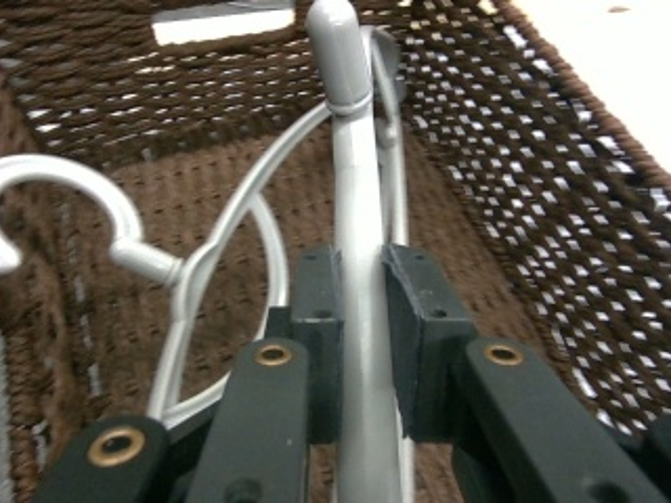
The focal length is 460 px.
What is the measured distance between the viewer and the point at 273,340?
0.074 metres

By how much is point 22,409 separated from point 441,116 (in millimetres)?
273

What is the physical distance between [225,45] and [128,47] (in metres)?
0.053

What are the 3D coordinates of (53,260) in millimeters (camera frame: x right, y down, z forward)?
(-139, 5, 219)

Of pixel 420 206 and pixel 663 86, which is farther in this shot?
pixel 663 86

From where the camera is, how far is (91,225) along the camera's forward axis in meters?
0.258

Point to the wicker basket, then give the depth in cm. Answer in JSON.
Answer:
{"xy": [613, 210], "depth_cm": 20.4}

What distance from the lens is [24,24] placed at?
0.210m

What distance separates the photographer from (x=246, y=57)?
0.900ft

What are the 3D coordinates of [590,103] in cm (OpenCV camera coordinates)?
(11.1, -6.5, 20.1)

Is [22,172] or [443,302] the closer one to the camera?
[443,302]

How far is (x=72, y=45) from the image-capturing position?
0.743 feet

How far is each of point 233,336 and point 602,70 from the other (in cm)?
41.1

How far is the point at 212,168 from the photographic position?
29.1 centimetres

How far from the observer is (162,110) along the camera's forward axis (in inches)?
11.01

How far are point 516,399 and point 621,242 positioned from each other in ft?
0.582

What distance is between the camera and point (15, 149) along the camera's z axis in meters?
0.212

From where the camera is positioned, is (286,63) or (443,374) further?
(286,63)

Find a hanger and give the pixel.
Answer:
(355, 210)
